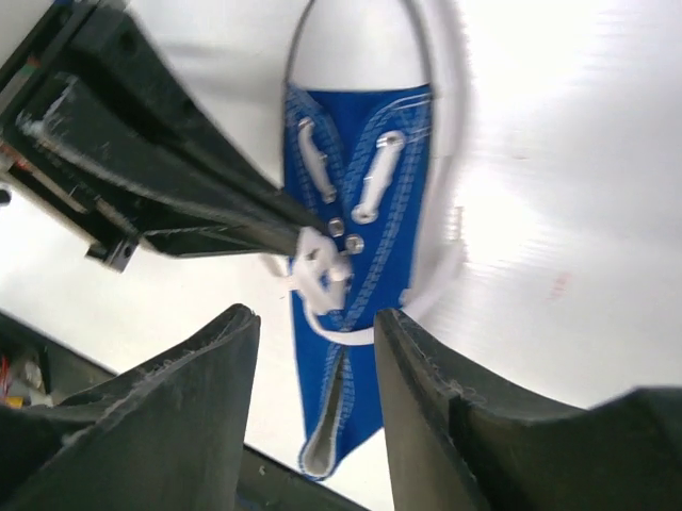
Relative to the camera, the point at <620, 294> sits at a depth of 21.9 centimeters.
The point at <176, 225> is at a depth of 20.1 centimeters.
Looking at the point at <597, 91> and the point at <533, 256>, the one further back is the point at <533, 256>.
